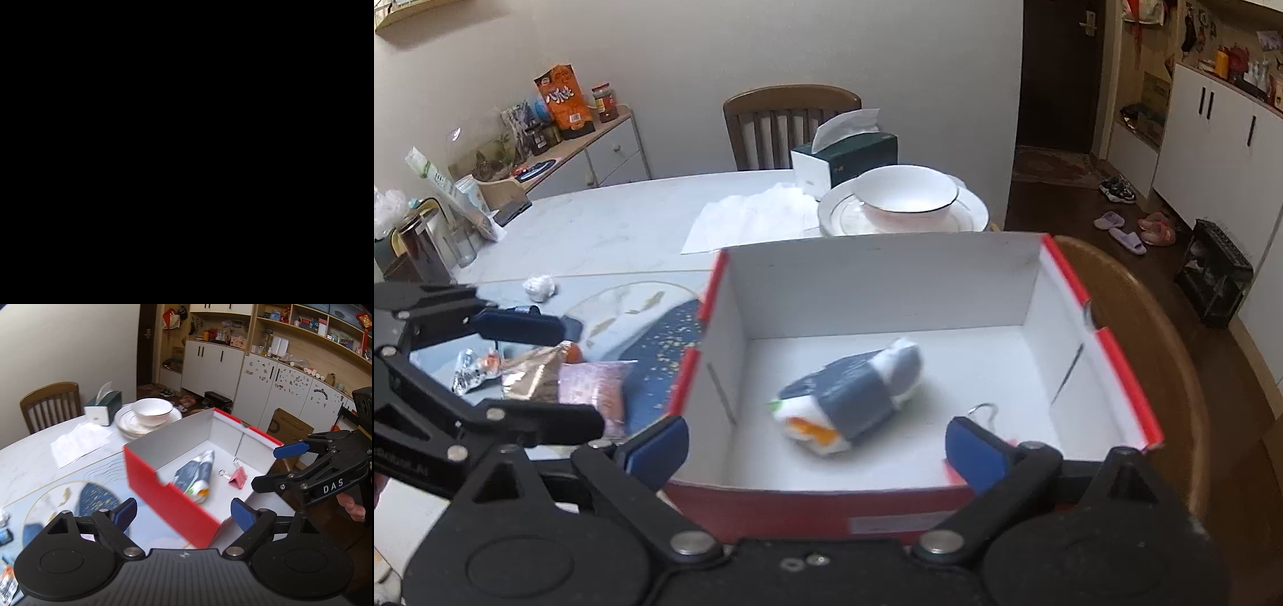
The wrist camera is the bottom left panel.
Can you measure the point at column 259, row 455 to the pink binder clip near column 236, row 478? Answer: About 100 mm.
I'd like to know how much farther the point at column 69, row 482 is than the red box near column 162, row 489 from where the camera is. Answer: About 84 mm.
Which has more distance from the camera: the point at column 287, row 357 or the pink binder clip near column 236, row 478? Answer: The point at column 287, row 357.
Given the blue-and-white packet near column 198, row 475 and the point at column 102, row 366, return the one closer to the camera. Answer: The blue-and-white packet near column 198, row 475.
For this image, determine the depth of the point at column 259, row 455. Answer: About 421 mm.
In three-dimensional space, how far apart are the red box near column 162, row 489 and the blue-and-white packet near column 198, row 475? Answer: About 96 mm.
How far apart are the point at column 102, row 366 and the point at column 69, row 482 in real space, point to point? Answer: About 1069 mm.
